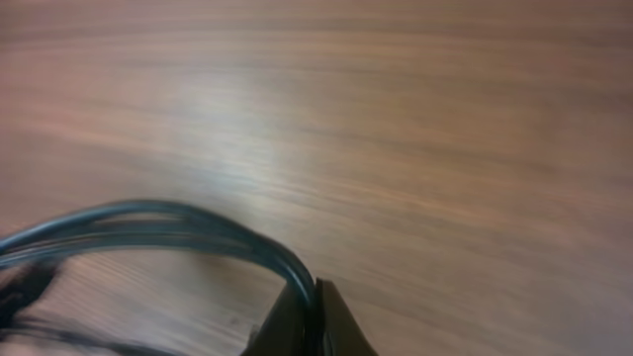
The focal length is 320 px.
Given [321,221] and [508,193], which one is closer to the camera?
[508,193]

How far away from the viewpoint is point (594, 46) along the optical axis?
0.790 feet

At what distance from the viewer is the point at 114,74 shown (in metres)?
0.389

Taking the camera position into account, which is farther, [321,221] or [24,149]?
[24,149]

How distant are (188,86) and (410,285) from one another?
0.987 ft

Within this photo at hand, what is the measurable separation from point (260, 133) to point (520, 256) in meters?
0.243

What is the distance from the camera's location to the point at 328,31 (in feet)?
1.017

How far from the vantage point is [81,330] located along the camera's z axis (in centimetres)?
34.4

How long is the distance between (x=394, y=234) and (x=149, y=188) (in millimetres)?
261

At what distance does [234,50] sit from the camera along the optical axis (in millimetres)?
340

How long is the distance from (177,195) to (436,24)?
0.980 ft

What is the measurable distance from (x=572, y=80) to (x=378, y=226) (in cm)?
18.6

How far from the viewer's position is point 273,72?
0.322 m

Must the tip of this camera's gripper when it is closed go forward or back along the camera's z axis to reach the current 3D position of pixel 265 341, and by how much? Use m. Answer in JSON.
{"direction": "back", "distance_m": 0.036}

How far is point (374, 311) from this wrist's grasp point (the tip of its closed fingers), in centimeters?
18.9

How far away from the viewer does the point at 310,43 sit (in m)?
0.314

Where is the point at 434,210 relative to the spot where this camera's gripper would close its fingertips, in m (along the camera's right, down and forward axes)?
(0.098, -0.008, 0.164)

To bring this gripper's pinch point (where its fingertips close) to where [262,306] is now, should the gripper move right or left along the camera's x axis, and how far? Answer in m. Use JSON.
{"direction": "left", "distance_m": 0.046}

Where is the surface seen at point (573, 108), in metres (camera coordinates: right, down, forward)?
(0.196, -0.052, 0.239)

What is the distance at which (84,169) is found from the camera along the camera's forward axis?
1.250ft

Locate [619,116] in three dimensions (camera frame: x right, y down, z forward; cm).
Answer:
(22.1, -4.4, 23.0)

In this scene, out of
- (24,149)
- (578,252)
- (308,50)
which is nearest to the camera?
(578,252)

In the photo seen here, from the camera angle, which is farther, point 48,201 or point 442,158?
point 48,201

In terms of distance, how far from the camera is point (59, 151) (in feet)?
1.307

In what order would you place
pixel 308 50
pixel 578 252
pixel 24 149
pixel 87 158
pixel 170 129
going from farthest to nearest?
pixel 24 149, pixel 87 158, pixel 170 129, pixel 308 50, pixel 578 252

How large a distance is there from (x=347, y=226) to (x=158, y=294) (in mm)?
206

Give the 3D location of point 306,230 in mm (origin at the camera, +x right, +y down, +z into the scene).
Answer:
(-6, 48, 288)
